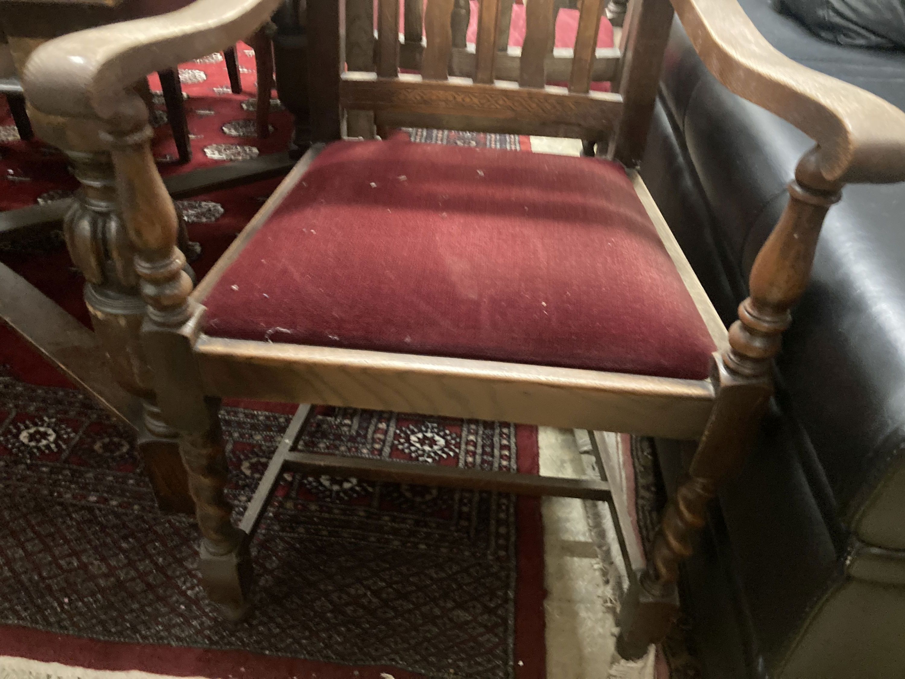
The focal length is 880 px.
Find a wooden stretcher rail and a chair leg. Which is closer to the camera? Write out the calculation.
Wooden stretcher rail: pixel (447, 477), depth ~ 119.2 cm
Chair leg: pixel (690, 511), depth ~ 96.3 cm
Compare the depths: 96.3 < 119.2
Closer to the camera: chair leg
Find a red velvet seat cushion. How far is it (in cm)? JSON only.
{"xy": [464, 263], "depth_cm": 92.9}
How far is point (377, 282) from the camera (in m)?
0.898
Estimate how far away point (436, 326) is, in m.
0.874
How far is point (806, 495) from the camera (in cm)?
89.0
